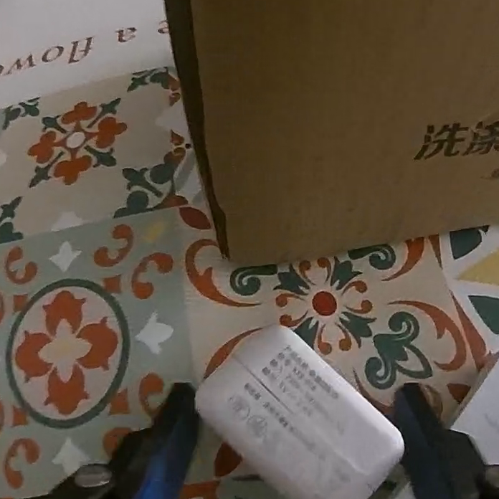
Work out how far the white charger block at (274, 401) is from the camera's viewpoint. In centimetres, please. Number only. 8.9
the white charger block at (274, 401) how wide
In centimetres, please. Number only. 2.7
